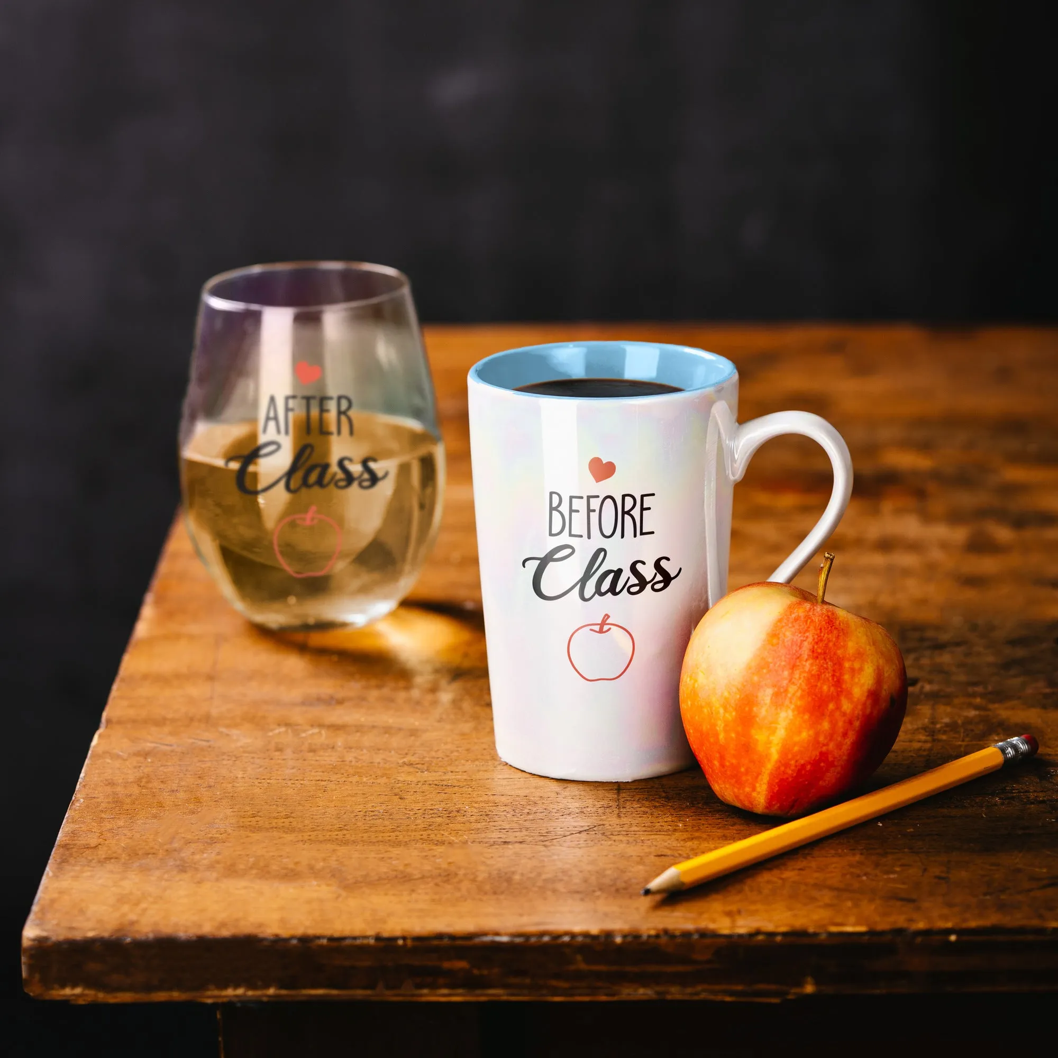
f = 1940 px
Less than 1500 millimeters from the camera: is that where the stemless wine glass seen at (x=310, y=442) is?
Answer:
yep
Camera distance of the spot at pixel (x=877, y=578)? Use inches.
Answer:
31.7 inches
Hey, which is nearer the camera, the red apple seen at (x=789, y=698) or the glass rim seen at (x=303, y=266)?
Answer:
the red apple
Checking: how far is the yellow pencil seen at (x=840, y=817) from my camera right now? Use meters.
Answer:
0.595 meters
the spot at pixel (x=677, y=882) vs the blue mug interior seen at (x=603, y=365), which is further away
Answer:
the blue mug interior seen at (x=603, y=365)
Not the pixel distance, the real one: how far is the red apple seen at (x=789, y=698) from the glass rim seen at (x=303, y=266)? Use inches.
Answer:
11.7 inches
